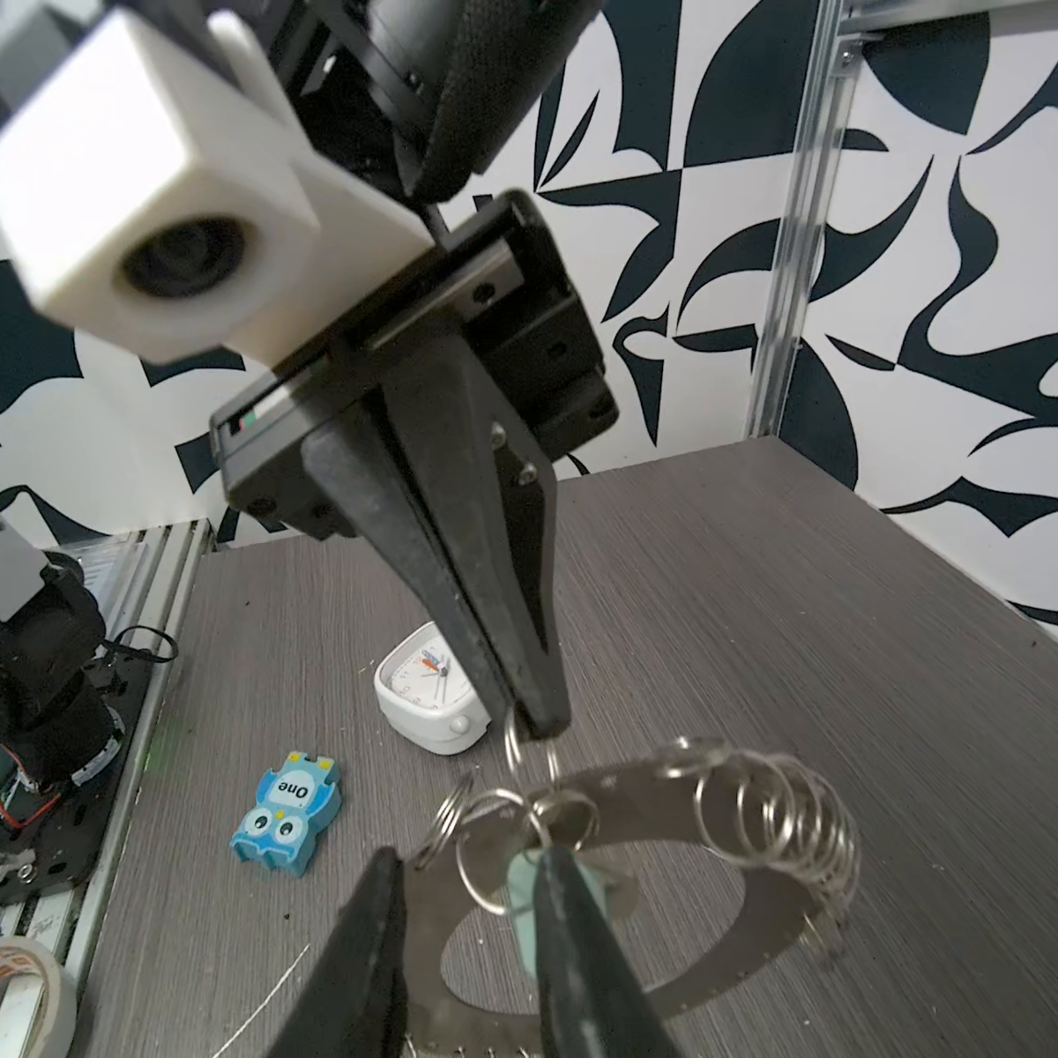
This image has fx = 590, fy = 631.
How far should the jaws open to grab the blue owl toy?
Answer: 2.0 inches
How far from the camera would you say the blue owl toy is?
Answer: 14.6 inches
